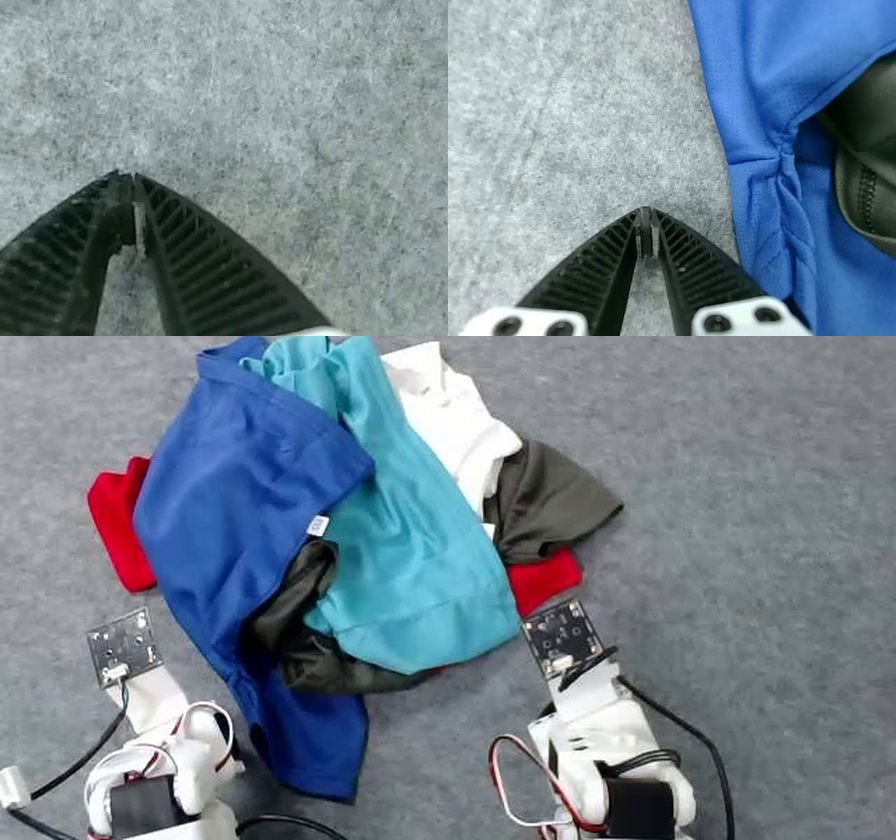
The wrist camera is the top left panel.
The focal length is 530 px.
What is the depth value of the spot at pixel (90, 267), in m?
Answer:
~0.101 metres
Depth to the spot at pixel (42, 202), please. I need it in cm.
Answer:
~13.2 centimetres
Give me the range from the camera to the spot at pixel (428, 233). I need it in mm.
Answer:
~166 millimetres
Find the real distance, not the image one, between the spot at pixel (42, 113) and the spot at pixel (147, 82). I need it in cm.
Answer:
~2.8 centimetres
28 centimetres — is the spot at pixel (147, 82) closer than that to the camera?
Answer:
yes
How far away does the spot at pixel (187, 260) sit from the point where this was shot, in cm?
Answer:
~10.3 centimetres
